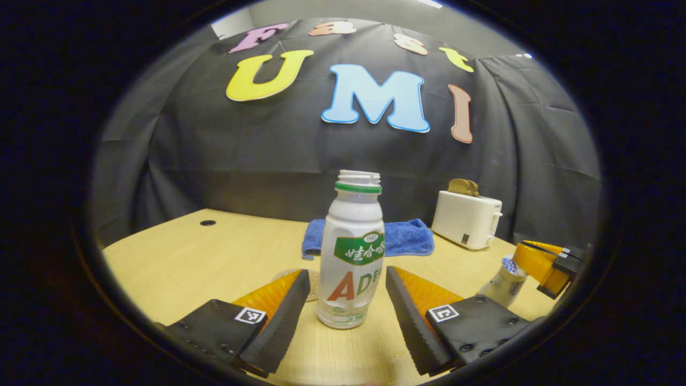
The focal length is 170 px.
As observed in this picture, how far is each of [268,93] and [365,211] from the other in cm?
59.4

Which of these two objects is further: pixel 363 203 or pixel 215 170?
pixel 215 170

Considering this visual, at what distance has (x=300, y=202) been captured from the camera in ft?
1.717

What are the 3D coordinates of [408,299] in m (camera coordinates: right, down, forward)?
(0.044, 0.079, 0.087)

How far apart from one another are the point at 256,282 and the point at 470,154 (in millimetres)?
837

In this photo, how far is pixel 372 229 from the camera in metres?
0.121

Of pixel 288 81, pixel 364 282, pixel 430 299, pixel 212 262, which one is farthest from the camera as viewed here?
pixel 288 81

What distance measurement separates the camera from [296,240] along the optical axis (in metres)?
0.409

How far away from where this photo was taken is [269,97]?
45.1 centimetres

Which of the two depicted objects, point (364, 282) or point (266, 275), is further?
point (266, 275)

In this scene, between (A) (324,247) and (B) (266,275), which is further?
(B) (266,275)

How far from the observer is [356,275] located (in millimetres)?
122

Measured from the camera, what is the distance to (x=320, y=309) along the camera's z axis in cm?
14.8

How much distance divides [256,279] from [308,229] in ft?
0.669

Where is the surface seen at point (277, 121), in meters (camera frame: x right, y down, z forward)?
(-0.208, -0.267, 0.470)

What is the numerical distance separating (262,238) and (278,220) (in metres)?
0.157

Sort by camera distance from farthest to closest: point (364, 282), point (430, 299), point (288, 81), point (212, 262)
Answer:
point (288, 81), point (212, 262), point (364, 282), point (430, 299)

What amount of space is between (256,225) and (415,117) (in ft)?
2.204

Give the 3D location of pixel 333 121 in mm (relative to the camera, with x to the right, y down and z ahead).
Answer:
(-29, -259, 481)

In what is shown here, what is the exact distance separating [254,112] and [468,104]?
2.952 ft

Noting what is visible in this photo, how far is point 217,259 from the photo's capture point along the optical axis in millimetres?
254

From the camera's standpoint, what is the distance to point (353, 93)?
468 mm

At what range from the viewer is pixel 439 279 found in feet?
0.826
